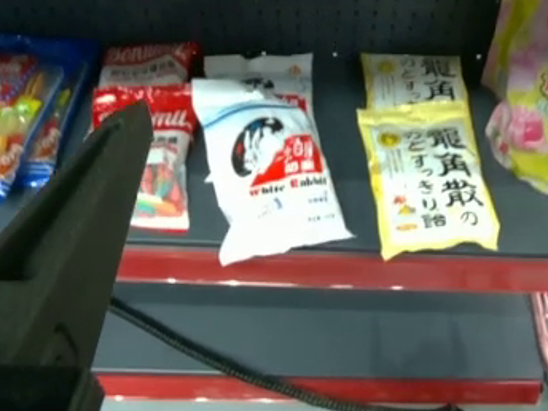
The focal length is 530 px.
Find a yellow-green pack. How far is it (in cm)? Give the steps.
Location: (432, 195)
Endpoints: (373, 189), (480, 170)
Apparent size = √((480 − 373)² + (189 − 170)²) = 109 px
Real size ≈ 10.2 cm
Distance = focal length × real size / apparent size = 530 × 10.2 / 109 = 49.6 cm
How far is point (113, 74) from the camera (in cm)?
55.9
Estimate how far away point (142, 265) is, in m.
0.455
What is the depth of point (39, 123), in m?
0.510
